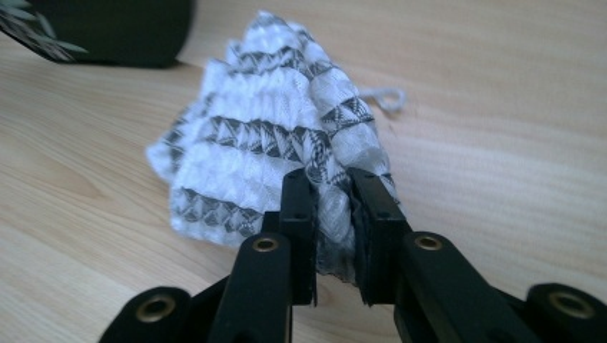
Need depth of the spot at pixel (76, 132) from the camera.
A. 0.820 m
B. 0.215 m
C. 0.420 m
B

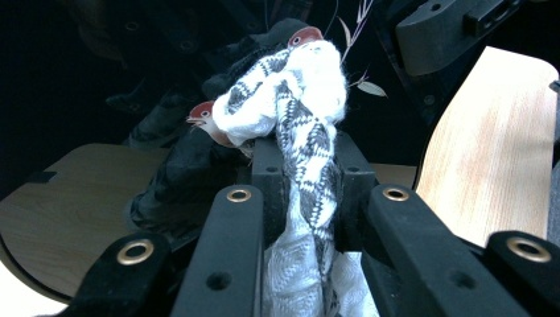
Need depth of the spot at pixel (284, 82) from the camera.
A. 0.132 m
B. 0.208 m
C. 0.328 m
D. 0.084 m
D

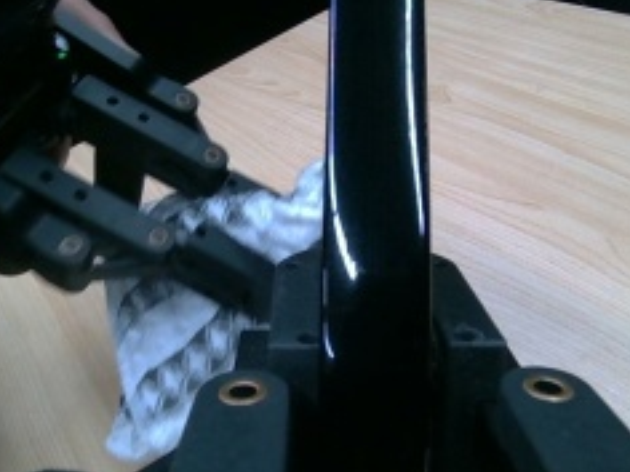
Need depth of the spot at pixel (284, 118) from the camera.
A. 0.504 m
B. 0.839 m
A

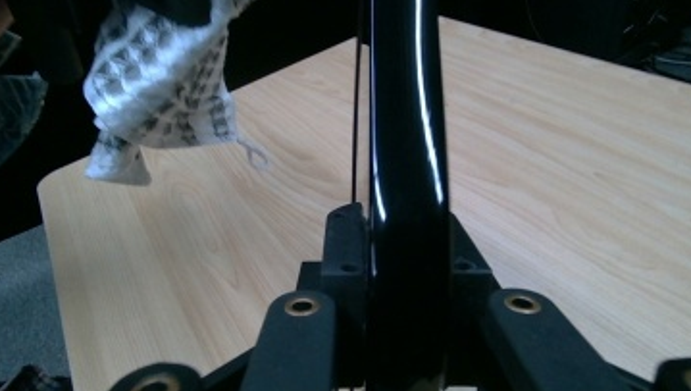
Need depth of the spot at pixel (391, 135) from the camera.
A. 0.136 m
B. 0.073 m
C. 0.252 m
B

